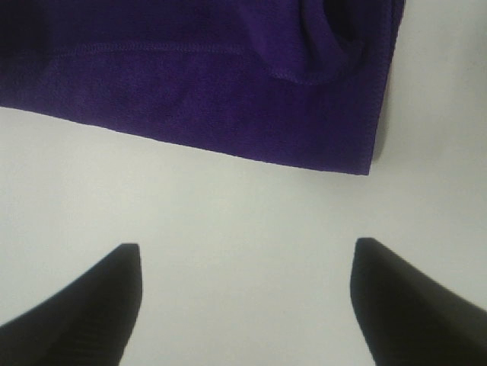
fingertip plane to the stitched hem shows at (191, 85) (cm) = 14.5
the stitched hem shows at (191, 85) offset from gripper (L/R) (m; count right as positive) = -0.030
